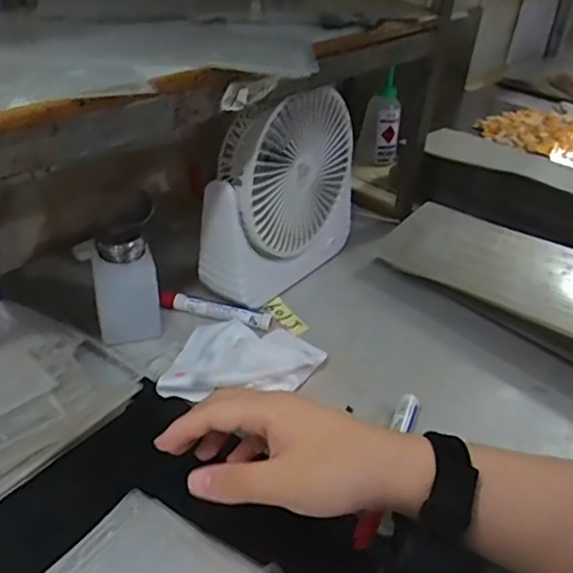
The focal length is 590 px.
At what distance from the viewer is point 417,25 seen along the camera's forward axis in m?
0.578

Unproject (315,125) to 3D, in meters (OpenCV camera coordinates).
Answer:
(0.027, -0.151, 0.556)

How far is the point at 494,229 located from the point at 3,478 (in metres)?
0.534

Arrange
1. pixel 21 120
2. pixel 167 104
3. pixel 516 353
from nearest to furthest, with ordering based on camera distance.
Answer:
pixel 21 120
pixel 167 104
pixel 516 353

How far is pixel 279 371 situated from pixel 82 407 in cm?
15.8

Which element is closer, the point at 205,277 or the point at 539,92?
the point at 205,277

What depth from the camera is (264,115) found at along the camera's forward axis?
504mm

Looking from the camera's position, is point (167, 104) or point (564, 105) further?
point (564, 105)

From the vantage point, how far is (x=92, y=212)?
0.749 m

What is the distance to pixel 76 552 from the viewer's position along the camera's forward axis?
14.67 inches

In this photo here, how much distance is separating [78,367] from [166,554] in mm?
169

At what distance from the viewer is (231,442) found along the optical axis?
0.407 meters

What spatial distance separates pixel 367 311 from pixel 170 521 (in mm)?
313

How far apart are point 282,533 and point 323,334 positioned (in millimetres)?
243

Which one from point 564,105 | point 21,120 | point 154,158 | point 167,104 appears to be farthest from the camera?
point 564,105

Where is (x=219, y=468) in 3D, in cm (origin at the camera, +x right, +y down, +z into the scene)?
(-3.9, 10.6, 34.7)

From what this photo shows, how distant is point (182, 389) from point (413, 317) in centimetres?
25.8

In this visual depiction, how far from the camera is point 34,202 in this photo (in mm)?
681

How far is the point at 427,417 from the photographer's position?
52.4 cm

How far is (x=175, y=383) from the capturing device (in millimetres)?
483

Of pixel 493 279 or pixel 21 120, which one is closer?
pixel 21 120

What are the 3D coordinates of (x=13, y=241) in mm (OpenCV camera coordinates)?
(-304, -51, 664)

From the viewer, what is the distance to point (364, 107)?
0.876 meters
